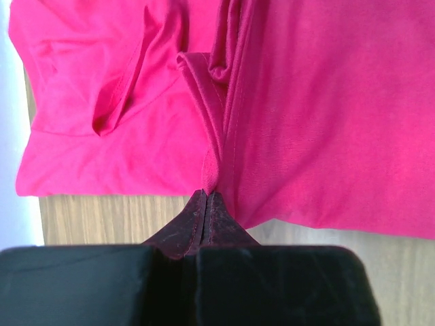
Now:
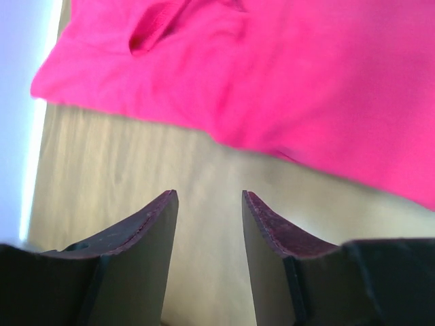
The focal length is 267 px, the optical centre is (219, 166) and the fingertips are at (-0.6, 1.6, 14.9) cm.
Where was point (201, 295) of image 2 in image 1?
out of view
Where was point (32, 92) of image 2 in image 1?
[17, 191]
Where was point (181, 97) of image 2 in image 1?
[158, 167]
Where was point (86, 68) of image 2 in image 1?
[61, 157]
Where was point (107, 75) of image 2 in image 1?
[83, 160]
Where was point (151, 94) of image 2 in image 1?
[128, 170]
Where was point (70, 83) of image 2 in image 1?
[50, 175]
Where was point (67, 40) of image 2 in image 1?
[37, 134]
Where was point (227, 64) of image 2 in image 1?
[193, 126]
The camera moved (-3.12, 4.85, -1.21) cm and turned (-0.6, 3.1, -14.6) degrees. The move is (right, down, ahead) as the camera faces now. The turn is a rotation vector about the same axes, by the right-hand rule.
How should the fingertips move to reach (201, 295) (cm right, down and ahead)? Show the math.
Same point in image 1: out of view, so can't triangulate
Depth by eye ≈ 26.5 cm
Right of the camera = (x - centre x) · depth / focal length = (201 - 219) · 26.5 / 267 = -1.8 cm
Down from the camera = (y - centre y) · depth / focal length = (295 - 166) · 26.5 / 267 = 12.8 cm
Offset = (right, down, depth) - fingertips = (-1.8, 12.8, 26.5) - (-0.6, 1.6, 14.9) = (-1.2, 11.2, 11.6) cm
Between the fingers? no
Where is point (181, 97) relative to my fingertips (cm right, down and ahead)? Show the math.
Same point in image 1: (158, 167)
Lens distortion: small
With the camera's turn undone = (158, 167) rotated by (0.6, -3.1, 14.6) degrees = (145, 147)
Disparity in y = 147 - 97 = 50 px
Pixels from centre = 147 - 166 = -19 px
Depth = (focal length · move down - pixels from centre · move ahead) / disparity = (267 · 4.85 - (-19) · (-1.21)) / 50 = (1294.95 - 22.99) / 50 = 1271.96 / 50 = 25.4 cm
Right of the camera = (x - centre x) · depth / focal length = (181 - 219) · 25.4 / 267 = -3.6 cm
Down from the camera = (y - centre y) · depth / focal length = (97 - 166) · 25.4 / 267 = -6.6 cm
Offset = (right, down, depth) - fingertips = (-3.6, -6.6, 25.4) - (-0.6, 1.6, 14.9) = (-3.0, -8.2, 10.5) cm
Between the fingers? no
